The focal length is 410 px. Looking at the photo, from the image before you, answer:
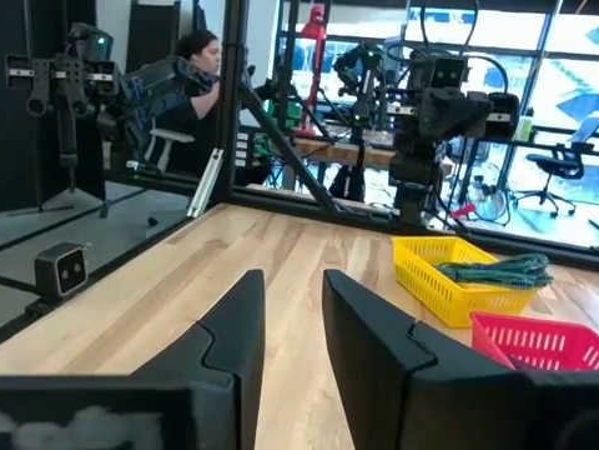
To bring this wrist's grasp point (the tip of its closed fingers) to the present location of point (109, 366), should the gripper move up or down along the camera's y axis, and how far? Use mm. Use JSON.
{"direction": "down", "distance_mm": 102}

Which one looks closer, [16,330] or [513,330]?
[16,330]

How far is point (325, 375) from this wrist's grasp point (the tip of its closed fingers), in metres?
0.28

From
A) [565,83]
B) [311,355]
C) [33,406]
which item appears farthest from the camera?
[565,83]

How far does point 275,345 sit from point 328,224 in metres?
0.40

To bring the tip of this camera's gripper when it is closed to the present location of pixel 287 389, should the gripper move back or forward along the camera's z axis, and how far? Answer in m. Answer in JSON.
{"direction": "forward", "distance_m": 0.231}

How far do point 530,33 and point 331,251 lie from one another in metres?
5.21

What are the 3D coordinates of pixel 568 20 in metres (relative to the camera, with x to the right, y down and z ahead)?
(2.818, -2.151, 4.493)

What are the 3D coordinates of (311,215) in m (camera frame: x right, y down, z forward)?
(0.020, -0.018, 0.784)

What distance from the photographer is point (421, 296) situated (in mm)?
517

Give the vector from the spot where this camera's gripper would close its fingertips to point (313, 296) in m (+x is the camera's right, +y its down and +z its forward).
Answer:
(0.015, 0.069, 0.387)

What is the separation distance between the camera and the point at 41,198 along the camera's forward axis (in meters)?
2.96

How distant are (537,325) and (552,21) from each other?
5.29m

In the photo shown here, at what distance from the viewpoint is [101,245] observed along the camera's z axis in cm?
250.5

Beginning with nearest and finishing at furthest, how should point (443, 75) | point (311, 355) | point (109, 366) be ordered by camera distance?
1. point (109, 366)
2. point (311, 355)
3. point (443, 75)

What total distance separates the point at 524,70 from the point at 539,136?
2.515 ft

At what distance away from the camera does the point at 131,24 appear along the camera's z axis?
349.1cm

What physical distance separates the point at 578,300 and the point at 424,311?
251 millimetres

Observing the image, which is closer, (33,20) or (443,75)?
(443,75)

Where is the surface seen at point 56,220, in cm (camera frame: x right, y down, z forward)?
(-175.8, -3.2, 278.0)

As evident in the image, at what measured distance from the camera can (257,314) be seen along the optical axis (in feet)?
0.26

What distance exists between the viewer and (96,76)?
2.457 feet

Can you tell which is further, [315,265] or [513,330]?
[315,265]

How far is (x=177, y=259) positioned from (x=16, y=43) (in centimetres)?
288.7

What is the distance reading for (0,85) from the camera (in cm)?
246.0

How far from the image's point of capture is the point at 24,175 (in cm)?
278.3

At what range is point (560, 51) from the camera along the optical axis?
4.51 meters
